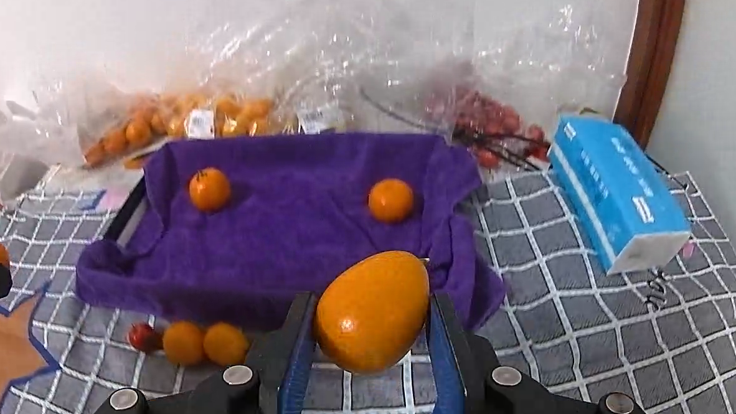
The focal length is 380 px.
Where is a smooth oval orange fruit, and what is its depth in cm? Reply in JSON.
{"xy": [373, 311], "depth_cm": 9.9}
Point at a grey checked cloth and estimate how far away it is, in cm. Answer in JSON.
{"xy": [560, 303], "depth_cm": 26.4}
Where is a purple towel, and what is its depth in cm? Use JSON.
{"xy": [297, 221], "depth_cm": 35.1}
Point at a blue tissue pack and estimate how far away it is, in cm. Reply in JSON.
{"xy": [636, 224], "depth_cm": 25.1}
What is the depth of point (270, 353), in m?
0.082
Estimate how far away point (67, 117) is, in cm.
36.3
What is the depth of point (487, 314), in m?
0.266
